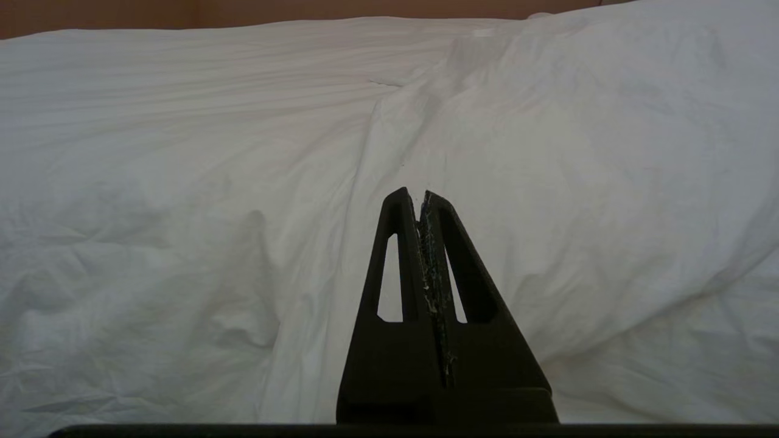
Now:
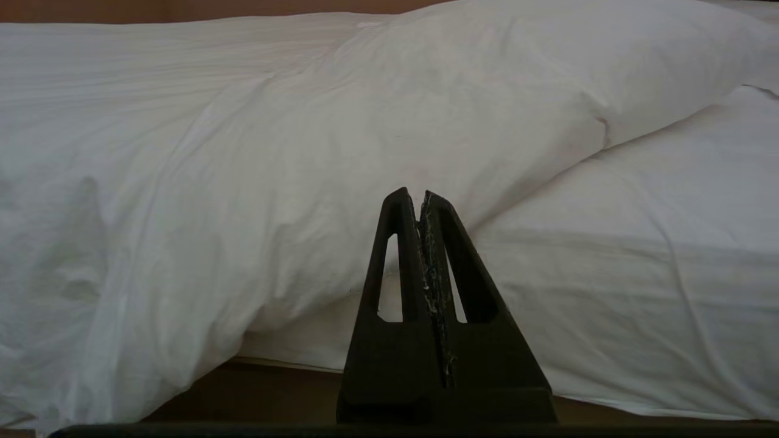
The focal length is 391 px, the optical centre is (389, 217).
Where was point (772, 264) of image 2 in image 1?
out of view
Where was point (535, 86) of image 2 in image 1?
out of view
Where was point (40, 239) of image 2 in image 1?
[198, 282]
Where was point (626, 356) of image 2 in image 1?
out of view
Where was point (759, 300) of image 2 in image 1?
out of view
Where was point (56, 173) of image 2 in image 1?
[210, 204]
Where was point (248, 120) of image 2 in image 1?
[439, 145]
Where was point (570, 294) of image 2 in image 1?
out of view
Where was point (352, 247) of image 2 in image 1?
[604, 303]
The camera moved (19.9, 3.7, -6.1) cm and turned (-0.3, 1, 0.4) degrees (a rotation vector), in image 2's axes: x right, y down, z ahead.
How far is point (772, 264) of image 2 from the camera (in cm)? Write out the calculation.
In image 1: out of view, so can't triangulate
Depth ≈ 36.1 cm
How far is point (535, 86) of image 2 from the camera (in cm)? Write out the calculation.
In image 1: out of view, so can't triangulate
Depth ≈ 41.1 cm
